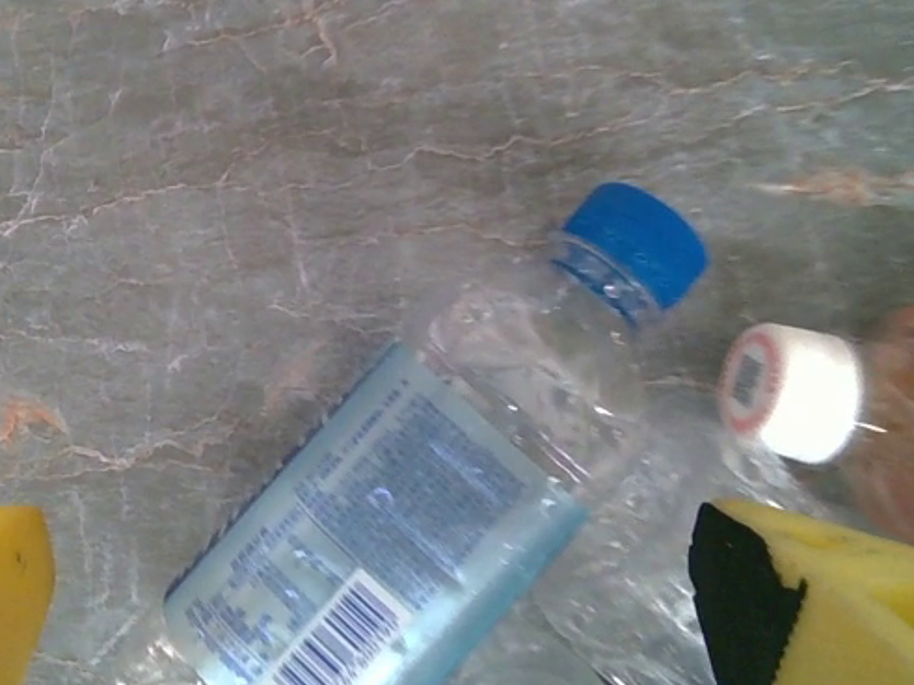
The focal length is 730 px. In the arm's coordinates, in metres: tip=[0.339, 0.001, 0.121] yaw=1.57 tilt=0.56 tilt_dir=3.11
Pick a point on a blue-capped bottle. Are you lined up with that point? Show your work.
Blue-capped bottle: at (438, 510)
Spot straight below the gripper: (359, 472)
Error right in the picture ≈ 0.016 m
Error up in the picture ≈ -0.007 m
Picture right, in the arm's axes = (cos(yaw), sin(yaw)) = (cos(1.57), sin(1.57)) = (0.001, 1.000)
Picture up, in the arm's axes = (-sin(yaw), cos(yaw)) = (-1.000, 0.001)
Move = error right * picture right + error up * picture up = 0.016 * (0.001, 1.000) + (-0.007) * (-1.000, 0.001) = (0.007, 0.016) m
Goal = tip + move = (0.339, 0.001) + (0.007, 0.016) = (0.346, 0.017) m
Length of the move = sqrt(0.007^2 + 0.016^2) = 0.017 m
Lined up (within 0.02 m)? 0.017 < 0.02, so yes
